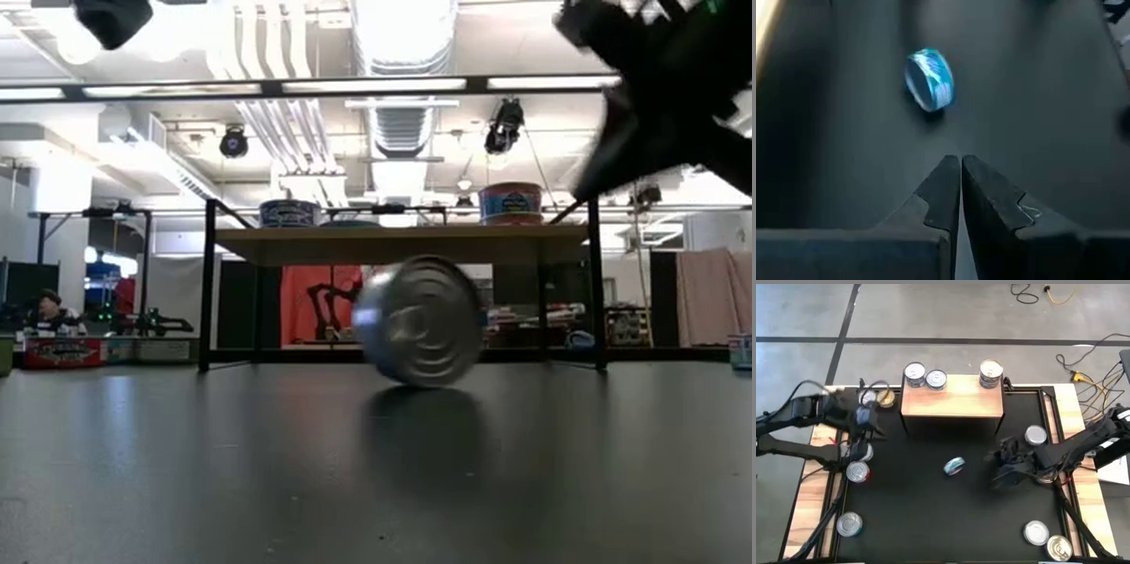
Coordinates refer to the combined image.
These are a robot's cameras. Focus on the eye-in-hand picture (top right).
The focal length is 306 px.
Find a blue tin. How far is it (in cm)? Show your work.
Pixel: (930, 80)
Edges: (918, 50), (941, 109)
Apparent size = sqrt((941 - 918)^2 + (109 - 50)^2) = 63 px
True size: about 8.5 cm
Depth = focal length * true size / apparent size = 306 * 8.5 / 63 = 41.3 cm
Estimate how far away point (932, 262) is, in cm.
3.5
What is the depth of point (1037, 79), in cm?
50.6
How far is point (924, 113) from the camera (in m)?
0.449
